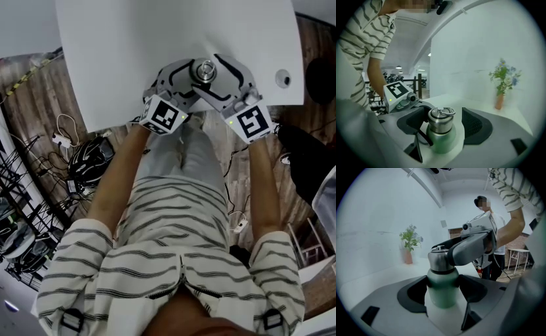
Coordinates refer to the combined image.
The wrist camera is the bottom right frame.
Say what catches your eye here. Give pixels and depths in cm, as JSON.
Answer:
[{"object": "green bottle", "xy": [443, 295], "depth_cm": 8.5}]

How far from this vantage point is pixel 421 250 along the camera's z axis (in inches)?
25.50

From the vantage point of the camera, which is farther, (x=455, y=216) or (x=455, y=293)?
(x=455, y=216)

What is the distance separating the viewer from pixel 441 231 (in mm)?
1416

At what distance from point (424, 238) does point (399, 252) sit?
0.419m

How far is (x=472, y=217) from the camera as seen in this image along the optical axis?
1.165m

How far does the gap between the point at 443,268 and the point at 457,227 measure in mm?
1567

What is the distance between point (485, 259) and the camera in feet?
0.337

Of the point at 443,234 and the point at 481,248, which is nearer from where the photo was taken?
the point at 481,248

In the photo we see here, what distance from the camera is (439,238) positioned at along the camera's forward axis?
4.033ft

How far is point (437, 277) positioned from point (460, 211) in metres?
1.847

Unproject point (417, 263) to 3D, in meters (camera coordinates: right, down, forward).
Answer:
(-0.213, 0.106, 0.412)

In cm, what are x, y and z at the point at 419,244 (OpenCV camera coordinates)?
(-29.1, -9.9, 61.5)

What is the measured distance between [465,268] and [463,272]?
0.146 feet

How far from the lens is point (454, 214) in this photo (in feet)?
4.345

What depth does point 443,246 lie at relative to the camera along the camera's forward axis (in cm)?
10.0

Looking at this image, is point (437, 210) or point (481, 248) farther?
point (437, 210)

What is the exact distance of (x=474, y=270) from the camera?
0.233 metres
